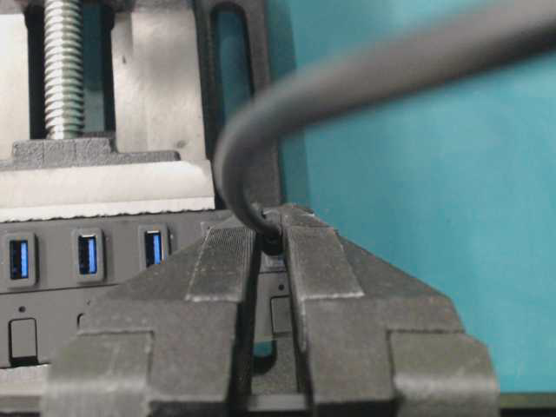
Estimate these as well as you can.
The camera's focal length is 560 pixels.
| proximity winner point (x=522, y=152) vs point (x=178, y=214) | Point (x=178, y=214). |
| closer one (point (x=23, y=43), point (x=328, y=49)) | Point (x=23, y=43). |
| sensor-to-point (x=492, y=330) distance | 25.3 cm. |
| depth separation point (x=61, y=221) to point (x=523, y=293) | 7.6 cm. |
| line length point (x=522, y=152) to point (x=328, y=49) | 10.4 cm. |
| dist point (x=178, y=214) to point (x=492, y=330) | 15.4 cm. |
| 3D dist point (x=61, y=221) to point (x=523, y=293) | 20.1 cm. |
